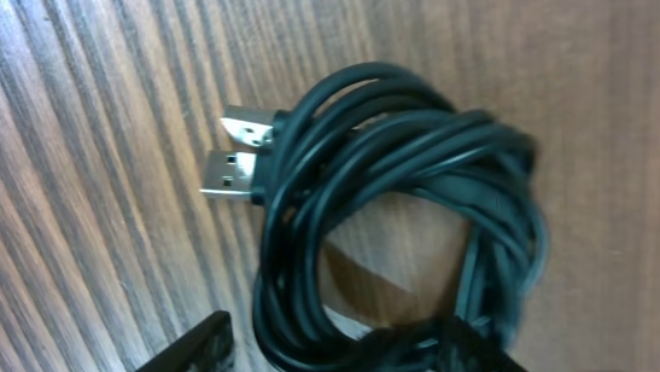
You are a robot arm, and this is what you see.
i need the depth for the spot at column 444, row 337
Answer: 9.1 cm.
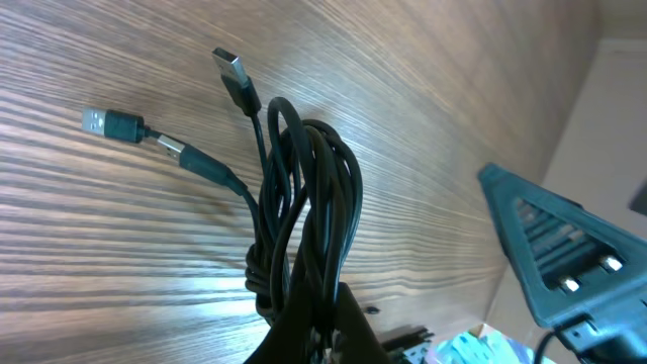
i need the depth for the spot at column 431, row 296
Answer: 56.9 cm.
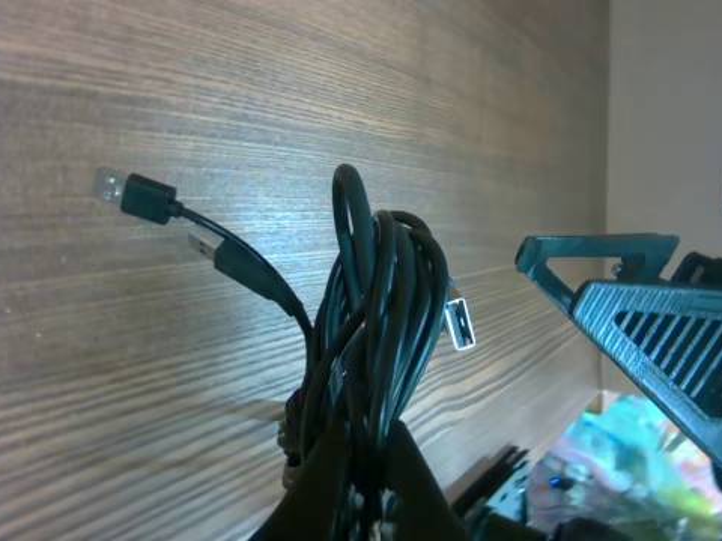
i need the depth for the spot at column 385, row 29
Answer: 36.1 cm.
